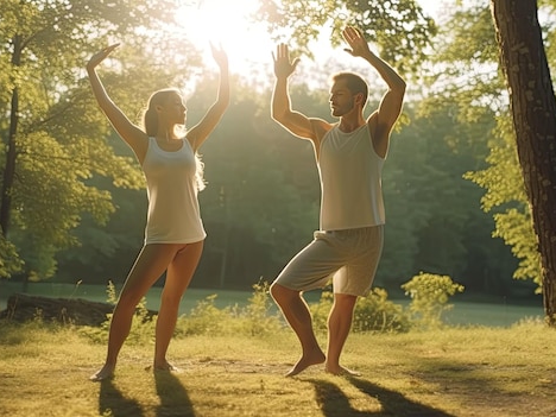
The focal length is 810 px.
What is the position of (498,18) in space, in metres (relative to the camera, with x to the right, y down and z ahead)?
(2.83, -2.44, 10.51)

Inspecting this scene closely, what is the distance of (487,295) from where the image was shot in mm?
59001

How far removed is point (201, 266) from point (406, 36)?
133 ft

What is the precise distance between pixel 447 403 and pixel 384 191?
160 feet

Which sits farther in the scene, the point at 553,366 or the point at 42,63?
the point at 42,63

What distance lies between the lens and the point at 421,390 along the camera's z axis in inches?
218

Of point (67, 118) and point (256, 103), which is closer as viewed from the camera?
point (67, 118)

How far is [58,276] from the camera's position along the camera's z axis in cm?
5043

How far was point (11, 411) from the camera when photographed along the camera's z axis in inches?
177

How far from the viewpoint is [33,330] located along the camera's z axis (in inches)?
392

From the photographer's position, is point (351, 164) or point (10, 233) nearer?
point (351, 164)

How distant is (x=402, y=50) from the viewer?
12.7 meters

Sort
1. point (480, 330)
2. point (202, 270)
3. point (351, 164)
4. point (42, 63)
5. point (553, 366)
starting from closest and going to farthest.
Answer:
point (351, 164), point (553, 366), point (480, 330), point (42, 63), point (202, 270)

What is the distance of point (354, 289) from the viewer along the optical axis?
5.78m

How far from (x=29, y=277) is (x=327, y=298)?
21129mm

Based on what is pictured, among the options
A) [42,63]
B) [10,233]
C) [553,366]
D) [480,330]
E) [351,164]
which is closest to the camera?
[351,164]

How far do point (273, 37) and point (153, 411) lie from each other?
30.3 ft

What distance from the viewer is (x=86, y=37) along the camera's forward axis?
62.5 feet

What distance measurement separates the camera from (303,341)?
5726mm

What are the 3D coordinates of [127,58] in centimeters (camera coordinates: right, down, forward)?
(-388, -387, 2082)

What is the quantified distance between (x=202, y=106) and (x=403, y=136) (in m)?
15.5

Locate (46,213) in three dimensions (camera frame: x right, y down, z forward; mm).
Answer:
(-5760, 119, 20043)

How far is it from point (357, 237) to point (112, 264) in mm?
47637
